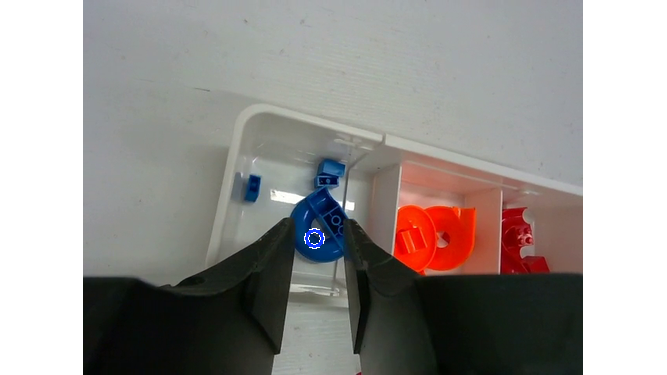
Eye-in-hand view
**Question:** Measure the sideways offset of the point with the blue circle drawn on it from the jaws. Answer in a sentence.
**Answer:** The sideways correction needed to align the end effector with the point with the blue circle drawn on it is 0.008 m left.

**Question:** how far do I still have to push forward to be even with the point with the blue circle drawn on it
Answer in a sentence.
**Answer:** The approach depth from the fingertips to the point with the blue circle drawn on it is about 0.025 m.

